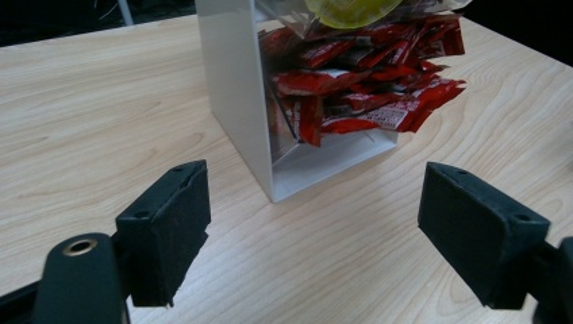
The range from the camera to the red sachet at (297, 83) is 14.7cm.
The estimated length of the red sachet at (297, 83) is 4.6cm.
